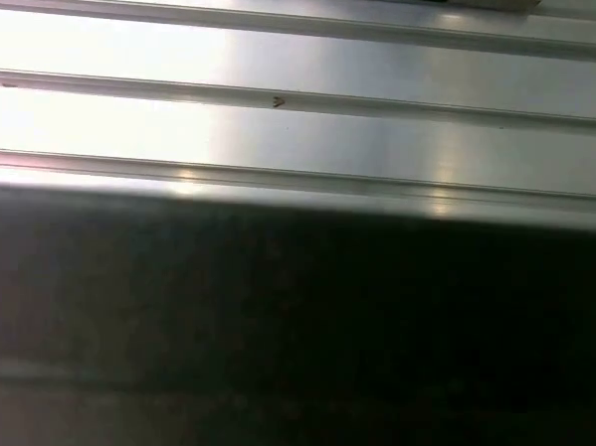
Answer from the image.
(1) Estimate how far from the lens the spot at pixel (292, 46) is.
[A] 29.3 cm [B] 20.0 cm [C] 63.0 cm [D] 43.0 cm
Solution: B
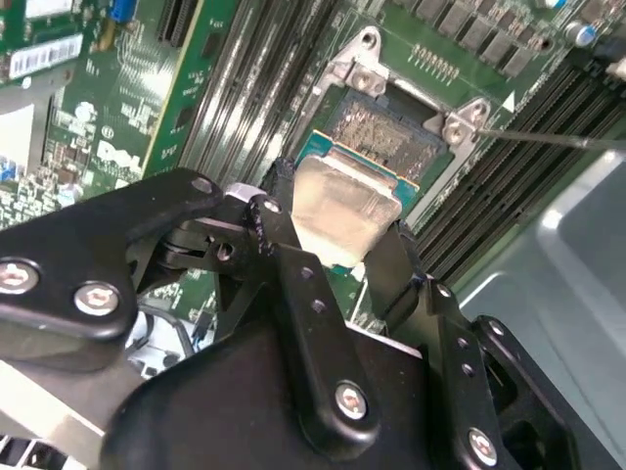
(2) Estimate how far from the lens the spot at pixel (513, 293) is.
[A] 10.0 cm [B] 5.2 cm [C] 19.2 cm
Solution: C
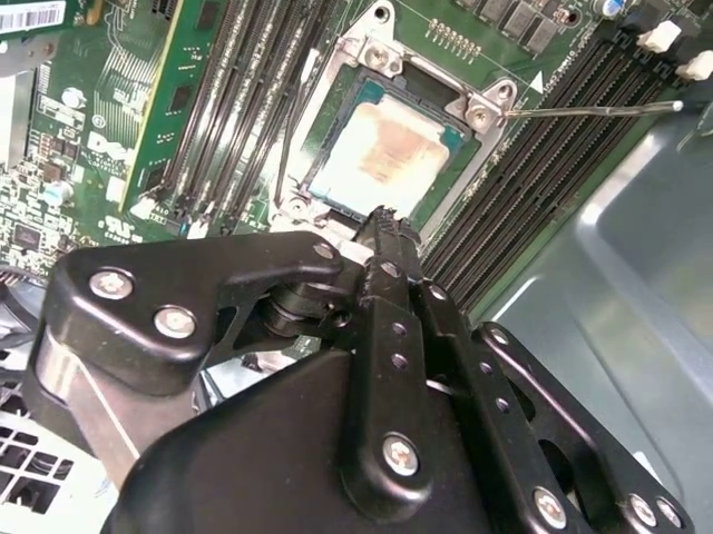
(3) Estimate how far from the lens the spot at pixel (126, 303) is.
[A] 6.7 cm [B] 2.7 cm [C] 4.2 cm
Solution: A
